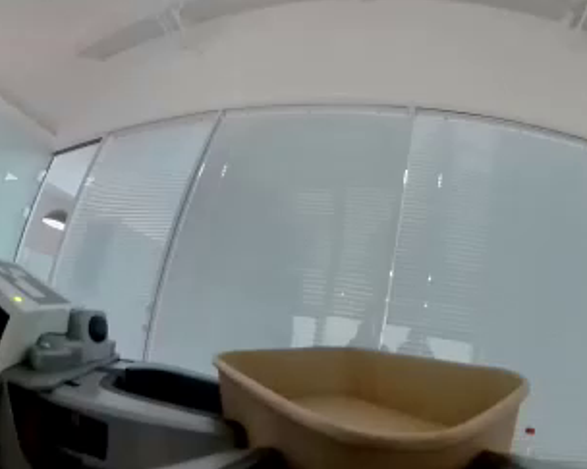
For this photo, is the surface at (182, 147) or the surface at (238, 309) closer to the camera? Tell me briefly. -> The surface at (238, 309) is in front.
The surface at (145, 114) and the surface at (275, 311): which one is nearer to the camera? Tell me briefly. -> It's the surface at (275, 311).
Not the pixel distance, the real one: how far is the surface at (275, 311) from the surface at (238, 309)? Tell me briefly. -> About 0.6 ft.
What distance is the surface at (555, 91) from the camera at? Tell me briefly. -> Looks like 3.9 ft.
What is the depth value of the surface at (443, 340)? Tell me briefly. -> It's roughly 3.0 ft from the lens.
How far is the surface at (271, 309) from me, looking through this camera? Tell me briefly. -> I'd say 4.0 ft.
